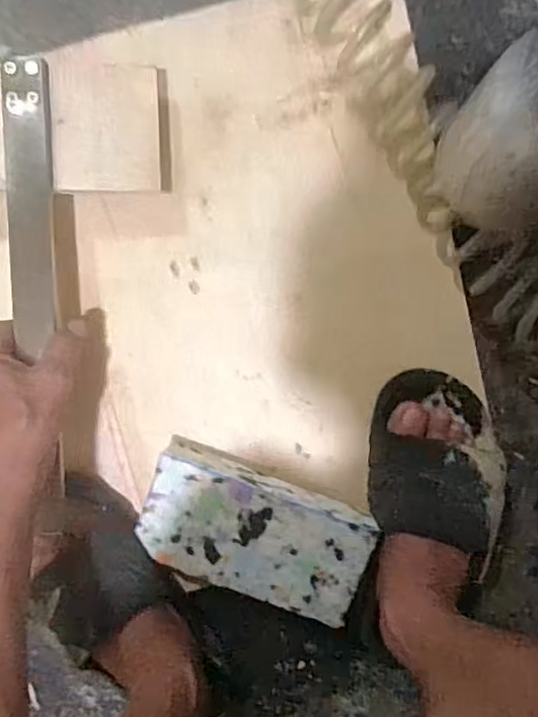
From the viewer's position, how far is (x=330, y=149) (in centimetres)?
51.1

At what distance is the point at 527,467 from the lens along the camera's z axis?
571mm

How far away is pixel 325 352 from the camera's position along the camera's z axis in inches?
21.03

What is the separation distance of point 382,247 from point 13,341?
30.7cm

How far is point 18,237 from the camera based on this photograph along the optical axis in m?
0.46

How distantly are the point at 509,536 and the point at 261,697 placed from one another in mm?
291

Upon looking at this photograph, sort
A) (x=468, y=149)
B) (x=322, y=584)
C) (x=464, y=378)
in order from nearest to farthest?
(x=468, y=149) < (x=322, y=584) < (x=464, y=378)

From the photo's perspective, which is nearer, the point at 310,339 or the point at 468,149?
the point at 468,149

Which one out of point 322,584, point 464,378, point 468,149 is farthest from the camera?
point 464,378

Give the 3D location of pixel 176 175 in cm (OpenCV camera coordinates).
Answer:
(-7.5, -14.6, 50.5)

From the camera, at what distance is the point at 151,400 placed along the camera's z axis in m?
0.52

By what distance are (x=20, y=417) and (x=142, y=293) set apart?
0.531 ft

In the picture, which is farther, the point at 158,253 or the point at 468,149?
the point at 158,253

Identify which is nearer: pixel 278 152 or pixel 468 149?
pixel 468 149

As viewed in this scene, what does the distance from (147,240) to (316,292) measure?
5.84 inches

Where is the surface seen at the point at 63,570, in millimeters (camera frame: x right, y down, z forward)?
(-171, 178, 484)

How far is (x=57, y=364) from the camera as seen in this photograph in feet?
1.40

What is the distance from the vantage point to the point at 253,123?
1.665 ft

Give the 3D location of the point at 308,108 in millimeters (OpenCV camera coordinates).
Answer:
(32, -199, 507)

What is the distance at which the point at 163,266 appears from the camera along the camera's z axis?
51.2cm

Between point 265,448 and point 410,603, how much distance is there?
175 millimetres

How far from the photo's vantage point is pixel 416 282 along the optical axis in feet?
1.75

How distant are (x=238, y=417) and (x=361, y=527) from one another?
140 millimetres
